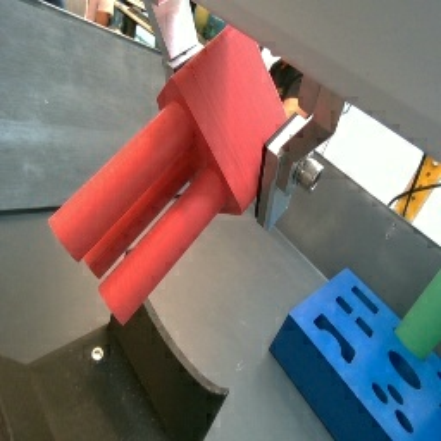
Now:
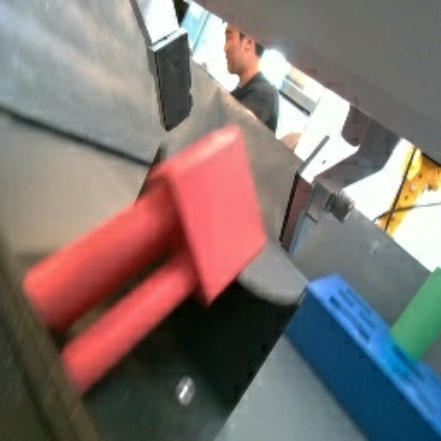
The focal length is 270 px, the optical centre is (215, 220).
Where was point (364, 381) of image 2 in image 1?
[340, 403]
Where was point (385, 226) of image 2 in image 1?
[403, 207]
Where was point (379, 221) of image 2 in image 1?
[398, 202]
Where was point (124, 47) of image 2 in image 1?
[120, 97]
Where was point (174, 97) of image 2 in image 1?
hidden
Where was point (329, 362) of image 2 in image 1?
[311, 383]
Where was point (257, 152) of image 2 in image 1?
hidden
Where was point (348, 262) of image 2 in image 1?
[362, 251]
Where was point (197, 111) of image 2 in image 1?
hidden
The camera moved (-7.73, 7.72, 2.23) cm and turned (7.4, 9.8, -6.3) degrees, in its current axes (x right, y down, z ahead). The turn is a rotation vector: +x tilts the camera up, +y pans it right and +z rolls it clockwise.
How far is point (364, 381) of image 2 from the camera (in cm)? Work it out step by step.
Match in image 1: (340, 403)
Lens distortion: small, but non-square pixels can throw off triangulation
Depth by eye ≈ 25.6 cm
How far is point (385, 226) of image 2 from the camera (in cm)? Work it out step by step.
Match in image 1: (403, 207)
Lens distortion: small
Without the rotation = (403, 207) rotated by (-7.4, -9.8, 6.3) degrees = (341, 258)
Shift in x = 341 − 385 = -44 px
Pixels from centre = 341 − 215 = 126 px
Depth = (focal length × move right − pixels from centre × move ahead) / shift = (270 × (-7.73) − 126 × 2.23) / (-44) = (-2087.1 − 280.98) / (-44) = -2368.08 / (-44) = 53.8 cm
